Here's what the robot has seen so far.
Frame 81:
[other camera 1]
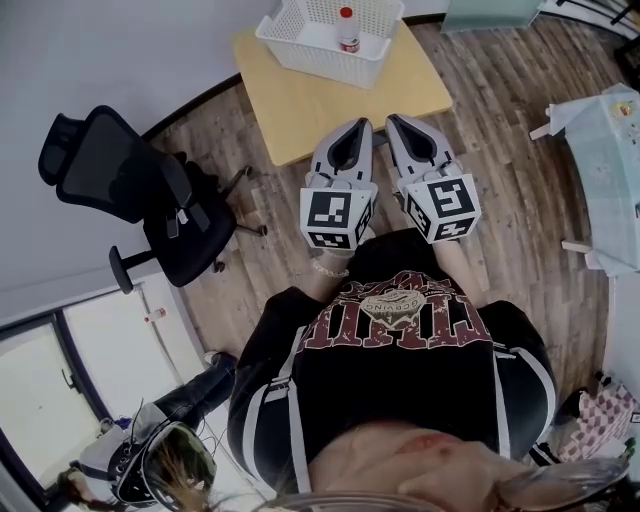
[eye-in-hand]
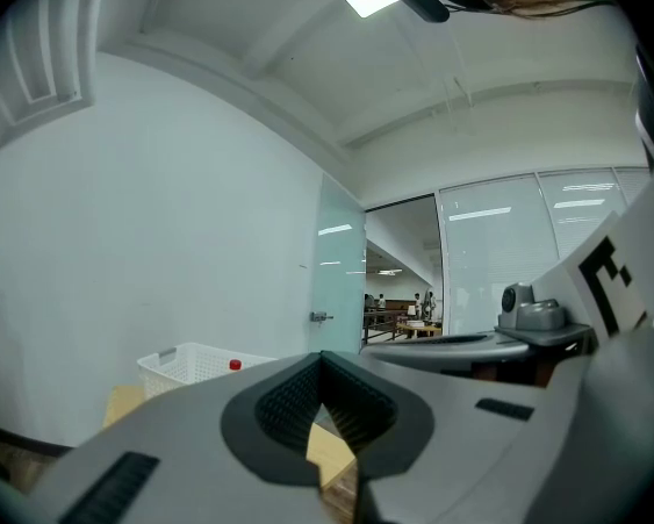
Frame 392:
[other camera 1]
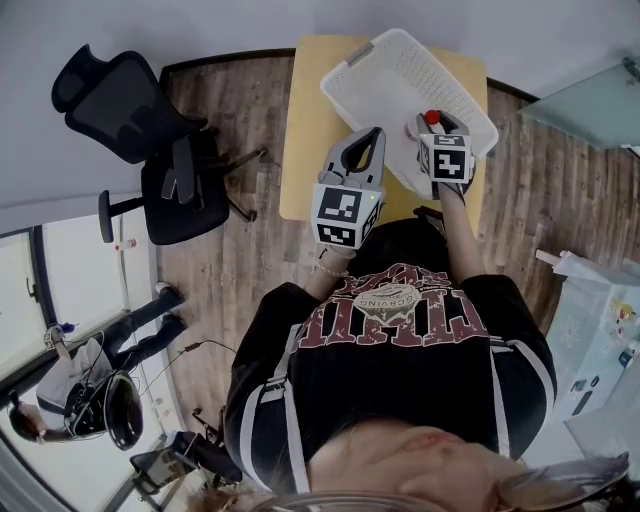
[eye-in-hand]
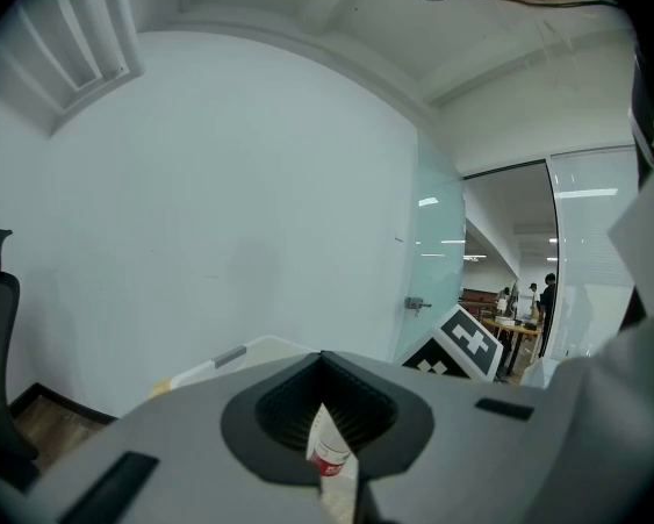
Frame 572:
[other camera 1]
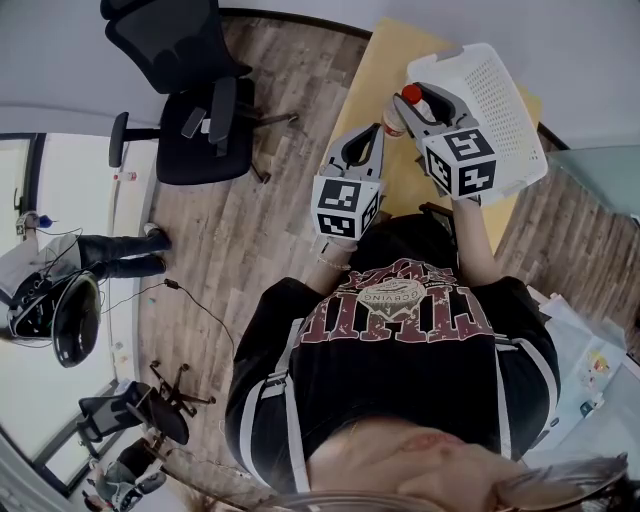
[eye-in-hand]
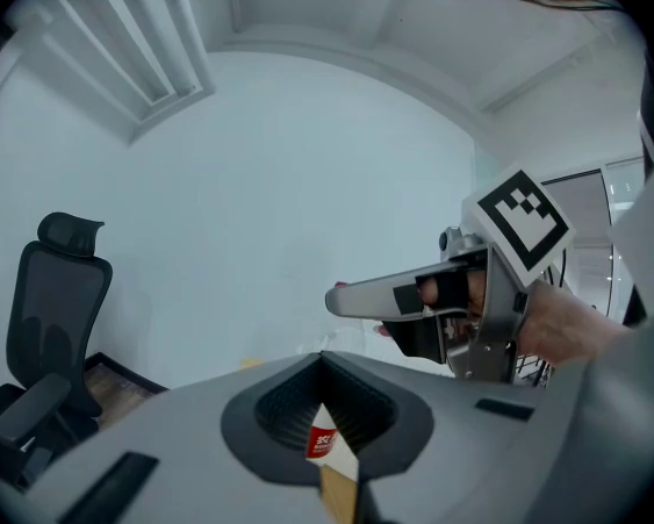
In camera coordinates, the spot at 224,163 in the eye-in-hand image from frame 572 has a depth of 77 cm.
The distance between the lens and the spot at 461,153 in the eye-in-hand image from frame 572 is 108 cm.
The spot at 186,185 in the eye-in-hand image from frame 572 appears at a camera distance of 74 cm.
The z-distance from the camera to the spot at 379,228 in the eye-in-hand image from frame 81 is 305 cm.
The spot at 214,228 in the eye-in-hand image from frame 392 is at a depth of 66 cm.
